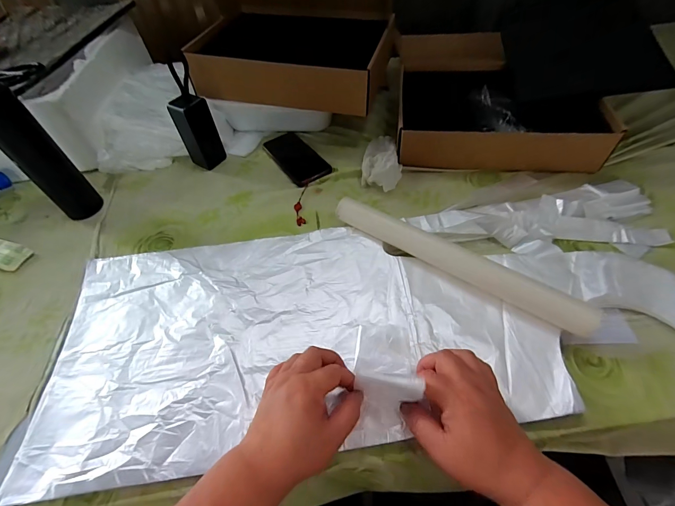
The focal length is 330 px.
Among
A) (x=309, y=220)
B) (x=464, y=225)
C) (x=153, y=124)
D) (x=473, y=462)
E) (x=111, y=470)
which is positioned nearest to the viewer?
(x=473, y=462)

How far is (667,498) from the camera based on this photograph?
2.140 ft

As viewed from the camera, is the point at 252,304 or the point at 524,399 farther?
the point at 252,304

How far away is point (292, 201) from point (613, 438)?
63.1 cm

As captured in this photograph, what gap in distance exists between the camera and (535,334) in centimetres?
39.3

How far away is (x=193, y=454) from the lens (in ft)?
1.138

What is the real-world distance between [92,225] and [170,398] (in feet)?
1.266

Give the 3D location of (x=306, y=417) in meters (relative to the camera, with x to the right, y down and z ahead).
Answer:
(-0.028, 0.149, 0.295)

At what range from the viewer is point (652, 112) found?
663 millimetres

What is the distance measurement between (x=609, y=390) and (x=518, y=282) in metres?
0.148

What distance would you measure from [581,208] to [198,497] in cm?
60.9

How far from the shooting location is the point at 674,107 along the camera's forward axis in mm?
665

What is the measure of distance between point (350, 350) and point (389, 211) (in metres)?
0.263

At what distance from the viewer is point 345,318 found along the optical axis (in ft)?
1.408

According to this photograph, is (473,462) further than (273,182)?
No

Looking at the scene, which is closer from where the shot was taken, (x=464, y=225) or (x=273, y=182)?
(x=464, y=225)

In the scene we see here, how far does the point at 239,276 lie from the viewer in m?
0.477

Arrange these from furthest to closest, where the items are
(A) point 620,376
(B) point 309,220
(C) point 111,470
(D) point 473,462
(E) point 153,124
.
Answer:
(E) point 153,124 → (B) point 309,220 → (A) point 620,376 → (C) point 111,470 → (D) point 473,462

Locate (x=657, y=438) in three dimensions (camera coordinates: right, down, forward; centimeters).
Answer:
(47.3, 27.5, 48.1)

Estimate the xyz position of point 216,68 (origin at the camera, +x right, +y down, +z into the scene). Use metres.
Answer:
(-0.220, -0.335, 0.591)

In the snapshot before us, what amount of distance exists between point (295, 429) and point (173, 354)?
21.5cm

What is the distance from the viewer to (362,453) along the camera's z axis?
0.342m

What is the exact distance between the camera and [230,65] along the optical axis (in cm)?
57.9
